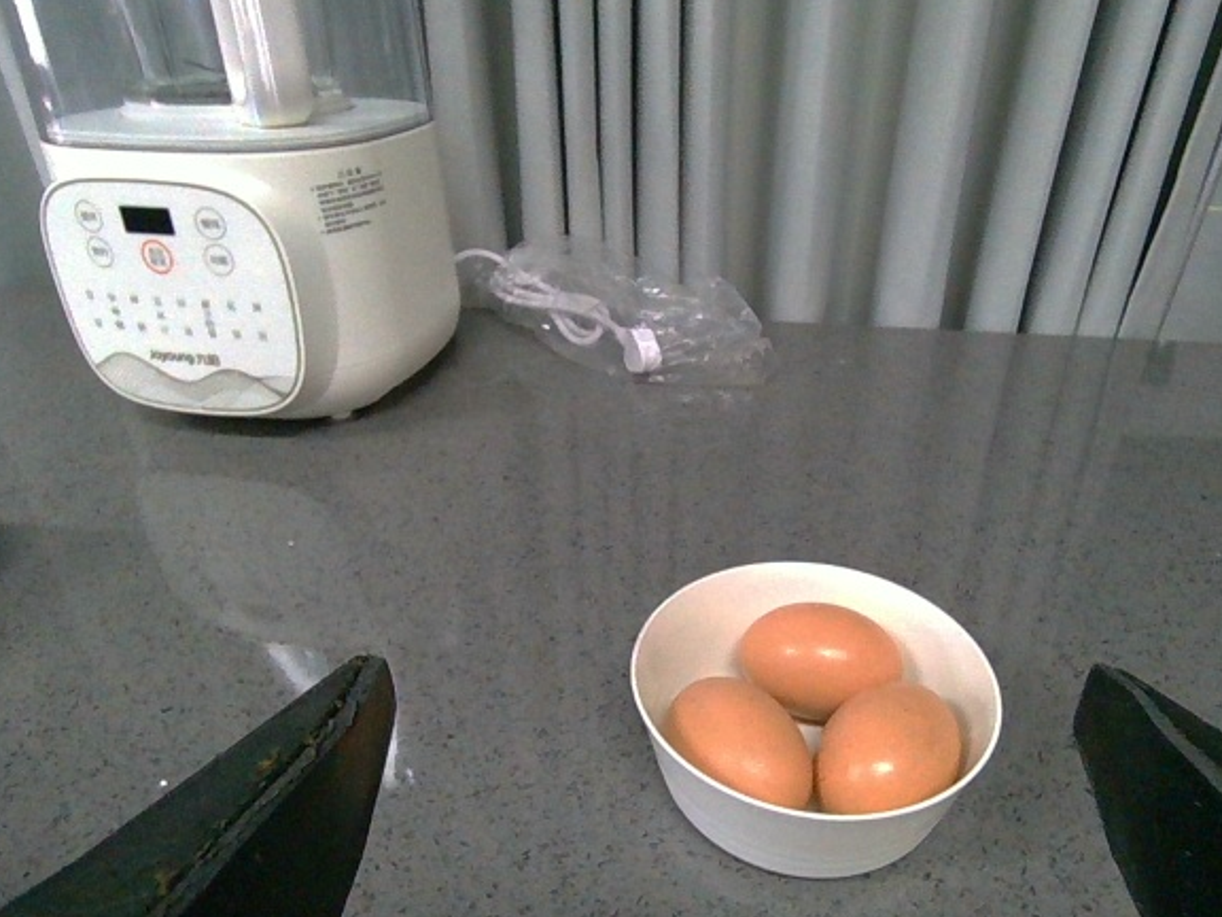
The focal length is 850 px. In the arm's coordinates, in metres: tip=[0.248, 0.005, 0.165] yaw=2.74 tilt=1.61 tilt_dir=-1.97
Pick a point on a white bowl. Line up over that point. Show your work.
White bowl: at (686, 642)
Going straight down, the gripper lands: below the picture
Offset right in the picture ≈ -0.001 m
Offset up in the picture ≈ 0.163 m
Picture right, in the arm's axes = (cos(yaw), sin(yaw)) = (cos(2.74), sin(2.74)) = (-0.920, 0.391)
Picture up, in the arm's axes = (-sin(yaw), cos(yaw)) = (-0.391, -0.920)
Move = offset right × picture right + offset up × picture up = -0.001 × (-0.920, 0.391) + 0.163 × (-0.391, -0.920) = (-0.063, -0.150) m
Goal = tip + move = (0.248, 0.005) + (-0.063, -0.150) = (0.185, -0.145) m
Distance to move = √((-0.063)² + (-0.150)²) = 0.163 m
Already lined up (within 0.02 m)? 0.163 ≥ 0.02, so no
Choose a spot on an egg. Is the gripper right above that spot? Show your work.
Egg: at (724, 722)
Going straight down, the gripper lands: below the picture
Offset right in the picture ≈ 0.010 m
Offset up in the picture ≈ 0.117 m
Picture right, in the arm's axes = (cos(yaw), sin(yaw)) = (cos(2.74), sin(2.74)) = (-0.920, 0.391)
Picture up, in the arm's axes = (-sin(yaw), cos(yaw)) = (-0.391, -0.920)
Move = offset right × picture right + offset up × picture up = 0.010 × (-0.920, 0.391) + 0.117 × (-0.391, -0.920) = (-0.055, -0.104) m
Goal = tip + move = (0.248, 0.005) + (-0.055, -0.104) = (0.193, -0.099) m
Distance to move = √((-0.055)² + (-0.104)²) = 0.118 m
Lined up (within 0.02 m)? 0.118 ≥ 0.02, so no
